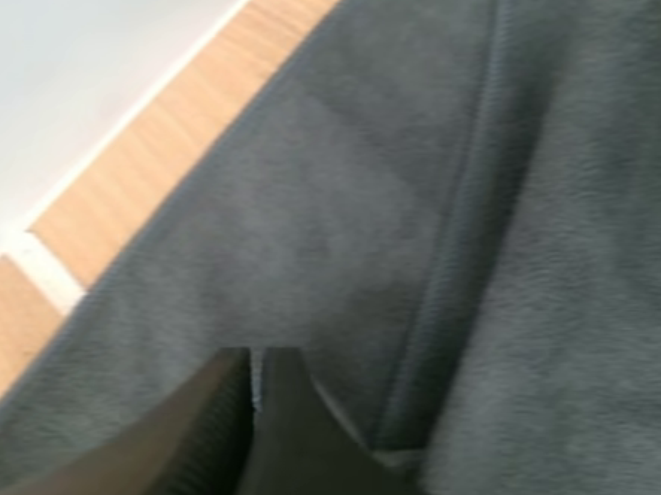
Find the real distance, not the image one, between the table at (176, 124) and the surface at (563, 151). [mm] 137 mm
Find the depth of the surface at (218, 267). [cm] 20.1 cm
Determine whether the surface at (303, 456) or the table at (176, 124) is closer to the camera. the surface at (303, 456)
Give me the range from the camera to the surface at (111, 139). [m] 0.219 m
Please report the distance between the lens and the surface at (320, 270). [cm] 19.6 cm
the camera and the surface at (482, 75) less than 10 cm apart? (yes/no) no
